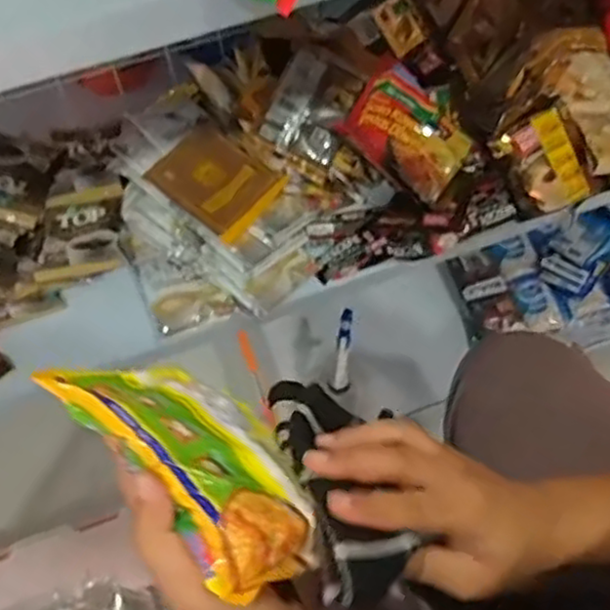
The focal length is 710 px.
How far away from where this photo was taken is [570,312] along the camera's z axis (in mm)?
1139

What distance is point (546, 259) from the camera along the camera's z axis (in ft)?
3.762

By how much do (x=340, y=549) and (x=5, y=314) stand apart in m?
0.545

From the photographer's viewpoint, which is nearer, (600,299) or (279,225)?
(279,225)

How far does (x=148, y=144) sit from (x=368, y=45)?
25.8 centimetres

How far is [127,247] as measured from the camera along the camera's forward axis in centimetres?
78.7

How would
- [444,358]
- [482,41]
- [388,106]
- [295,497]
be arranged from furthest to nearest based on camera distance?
[444,358] → [482,41] → [388,106] → [295,497]

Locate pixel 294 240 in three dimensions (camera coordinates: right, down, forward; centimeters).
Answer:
(-1.1, -6.7, 74.5)

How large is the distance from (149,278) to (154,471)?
459 mm

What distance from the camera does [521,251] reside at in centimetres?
115.6

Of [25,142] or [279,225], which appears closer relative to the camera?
[279,225]

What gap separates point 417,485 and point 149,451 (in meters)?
0.137

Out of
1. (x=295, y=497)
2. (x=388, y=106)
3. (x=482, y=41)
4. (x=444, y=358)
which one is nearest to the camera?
(x=295, y=497)

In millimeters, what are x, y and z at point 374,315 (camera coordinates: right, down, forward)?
(109, 17, 1124)

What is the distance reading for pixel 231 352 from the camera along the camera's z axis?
1.085 meters

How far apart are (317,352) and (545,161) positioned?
521 millimetres

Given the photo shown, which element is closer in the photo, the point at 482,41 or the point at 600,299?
the point at 482,41

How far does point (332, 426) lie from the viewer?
393 mm

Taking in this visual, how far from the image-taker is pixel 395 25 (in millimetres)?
766

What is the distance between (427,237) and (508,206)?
0.388ft

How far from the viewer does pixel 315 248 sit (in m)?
0.783

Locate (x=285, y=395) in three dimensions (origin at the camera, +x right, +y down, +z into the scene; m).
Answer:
(-0.011, 0.051, 0.399)

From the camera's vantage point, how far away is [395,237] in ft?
2.460
